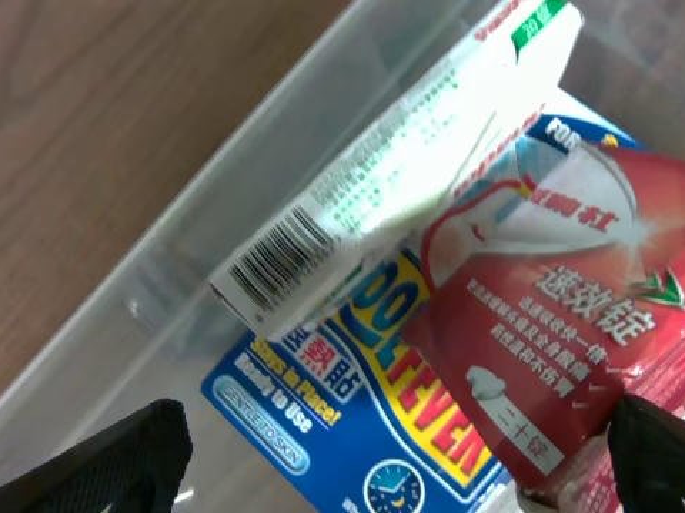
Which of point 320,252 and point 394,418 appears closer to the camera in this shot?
point 320,252

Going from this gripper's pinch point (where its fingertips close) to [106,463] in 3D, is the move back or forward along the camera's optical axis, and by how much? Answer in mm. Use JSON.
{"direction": "back", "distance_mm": 21}

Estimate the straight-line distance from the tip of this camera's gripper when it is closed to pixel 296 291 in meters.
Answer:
0.043

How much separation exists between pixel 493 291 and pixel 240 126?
0.157 m

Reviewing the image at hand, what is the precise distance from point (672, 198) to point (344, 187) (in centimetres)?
8.3

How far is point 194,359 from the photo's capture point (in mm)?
215

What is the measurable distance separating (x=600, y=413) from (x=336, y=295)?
0.243 feet

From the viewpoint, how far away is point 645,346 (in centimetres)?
9.5

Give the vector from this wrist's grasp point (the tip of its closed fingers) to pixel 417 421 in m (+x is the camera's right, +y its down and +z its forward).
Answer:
(0.018, 0.024, 0.065)

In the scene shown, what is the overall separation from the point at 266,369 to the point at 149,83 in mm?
162

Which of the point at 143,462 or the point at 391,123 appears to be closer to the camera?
the point at 143,462

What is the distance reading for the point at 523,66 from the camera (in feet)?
0.398

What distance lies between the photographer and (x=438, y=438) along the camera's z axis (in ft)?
0.518

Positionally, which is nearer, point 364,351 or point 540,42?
point 540,42

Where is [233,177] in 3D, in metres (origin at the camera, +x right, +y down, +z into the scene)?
(-0.051, -0.037, 0.225)

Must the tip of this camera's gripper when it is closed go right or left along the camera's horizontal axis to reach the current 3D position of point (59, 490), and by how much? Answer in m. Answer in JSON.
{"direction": "left", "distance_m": 0.046}

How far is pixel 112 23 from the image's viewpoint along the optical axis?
25.2 cm

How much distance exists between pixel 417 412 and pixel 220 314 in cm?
10.3

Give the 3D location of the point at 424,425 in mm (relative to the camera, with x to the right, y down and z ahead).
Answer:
(29, 59, 159)

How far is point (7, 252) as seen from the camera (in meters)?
0.244

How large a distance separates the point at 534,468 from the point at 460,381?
0.083 feet

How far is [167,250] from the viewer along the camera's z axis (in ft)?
0.742

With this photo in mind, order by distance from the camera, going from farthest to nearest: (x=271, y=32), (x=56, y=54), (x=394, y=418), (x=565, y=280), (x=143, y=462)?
(x=56, y=54)
(x=271, y=32)
(x=394, y=418)
(x=565, y=280)
(x=143, y=462)

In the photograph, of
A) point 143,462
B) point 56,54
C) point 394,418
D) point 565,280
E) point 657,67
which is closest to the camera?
point 143,462

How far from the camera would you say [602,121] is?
15.9cm

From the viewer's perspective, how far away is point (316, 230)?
0.401 ft

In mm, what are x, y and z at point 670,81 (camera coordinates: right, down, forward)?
(144, -77, 189)
